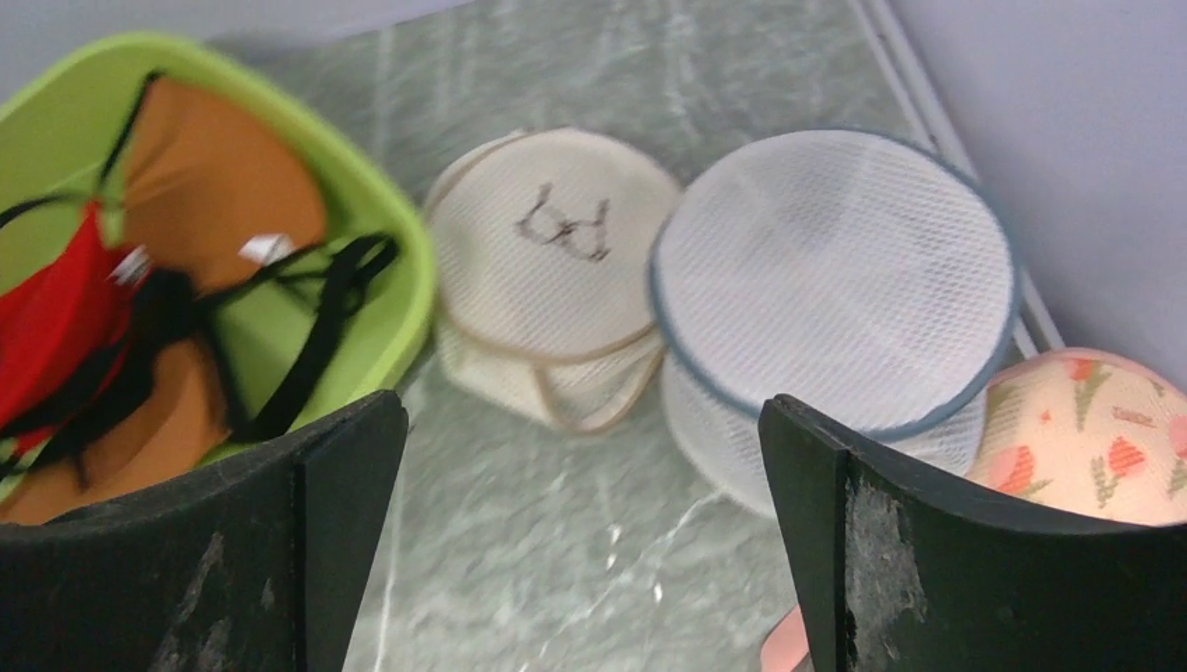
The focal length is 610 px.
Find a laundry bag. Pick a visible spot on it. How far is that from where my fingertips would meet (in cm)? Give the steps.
Where the fingertips would meet: at (580, 409), depth: about 14.9 cm
Laundry bag: at (550, 206), depth: about 36.9 cm
Ahead = object depth - fingertip depth = 36.9 - 14.9 = 22.0 cm
Right of the fingertips: about -2.7 cm
Down from the fingertips: about -9.6 cm
Straight-line distance = sqrt(ahead^2 + right^2 + down^2) = sqrt(22.0^2 + (-2.7)^2 + (-9.6)^2) = 24.2 cm
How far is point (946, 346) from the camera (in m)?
0.255
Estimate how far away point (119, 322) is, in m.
0.327
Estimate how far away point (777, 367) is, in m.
0.268
